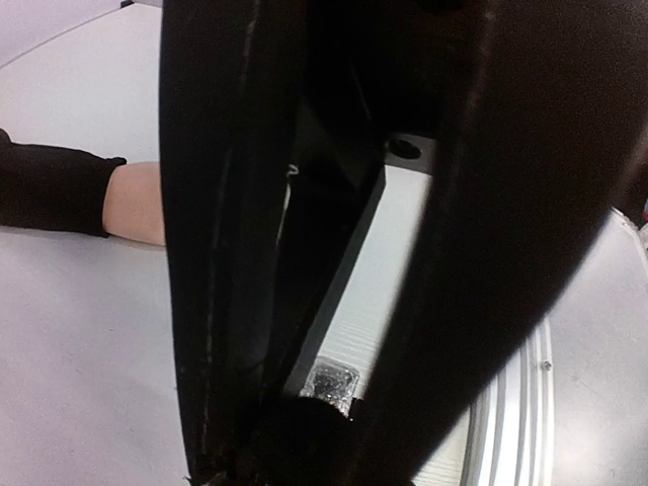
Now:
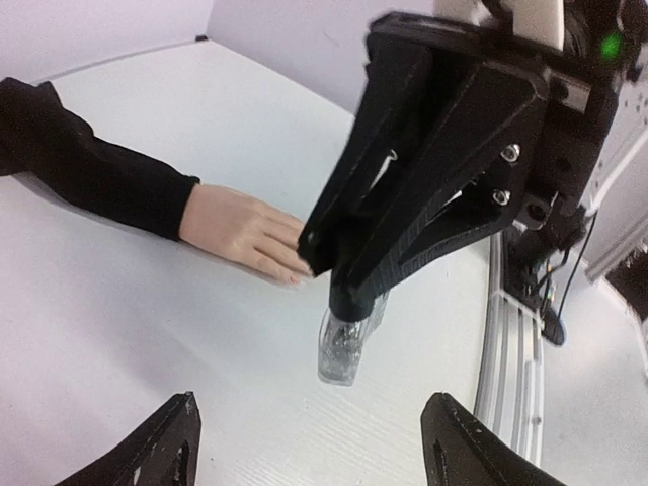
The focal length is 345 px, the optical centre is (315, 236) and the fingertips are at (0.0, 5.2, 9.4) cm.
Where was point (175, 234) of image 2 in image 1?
[101, 230]
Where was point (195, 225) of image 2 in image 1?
[120, 214]
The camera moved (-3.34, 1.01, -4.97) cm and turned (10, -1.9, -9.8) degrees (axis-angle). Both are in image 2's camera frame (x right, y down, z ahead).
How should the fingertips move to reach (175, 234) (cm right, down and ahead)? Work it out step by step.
In image 1: (101, 230)
Lens distortion: too large to triangulate
Estimated depth ~ 27.8 cm
Right of the camera ~ -11.9 cm
Down from the camera ~ -0.2 cm
Offset = (right, down, depth) - fingertips = (-11.9, -0.2, 27.8) - (0.0, 5.2, 9.4) = (-11.9, -5.4, 18.4) cm
Would closing now pinch that exact spot? no
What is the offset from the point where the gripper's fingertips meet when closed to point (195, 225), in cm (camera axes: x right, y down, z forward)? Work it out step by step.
In image 1: (120, 214)
Lens distortion: too large to triangulate
Estimated depth ~ 27.9 cm
Right of the camera ~ -10.0 cm
Down from the camera ~ -0.9 cm
Offset = (right, down, depth) - fingertips = (-10.0, -0.9, 27.9) - (0.0, 5.2, 9.4) = (-10.0, -6.1, 18.5) cm
Would closing now pinch that exact spot? no
